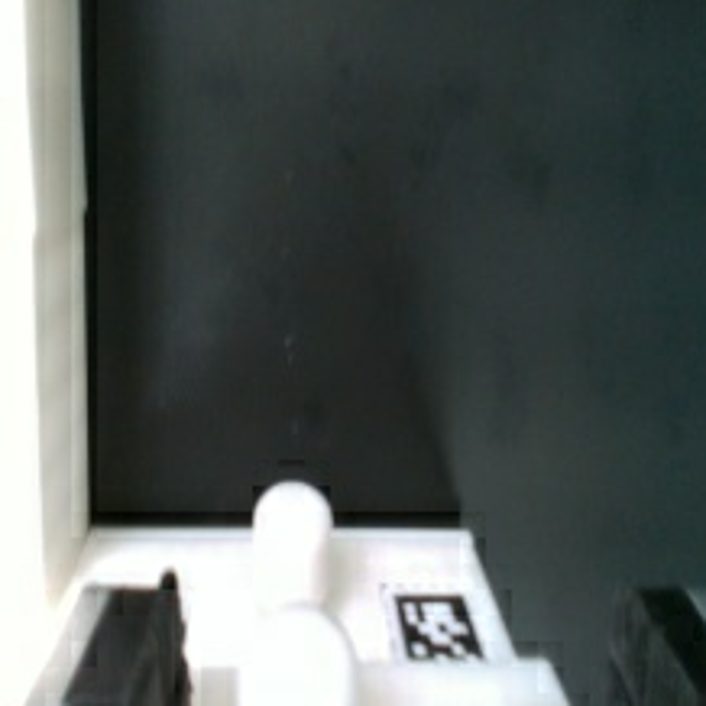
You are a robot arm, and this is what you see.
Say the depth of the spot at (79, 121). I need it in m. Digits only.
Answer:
0.134
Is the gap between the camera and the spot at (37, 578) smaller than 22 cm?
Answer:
yes
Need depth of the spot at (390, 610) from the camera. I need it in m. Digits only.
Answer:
0.130
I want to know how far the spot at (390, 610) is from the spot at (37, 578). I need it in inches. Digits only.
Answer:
3.4
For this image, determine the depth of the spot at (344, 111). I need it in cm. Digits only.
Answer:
14.4
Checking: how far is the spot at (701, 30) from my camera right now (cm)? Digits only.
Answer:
15.4
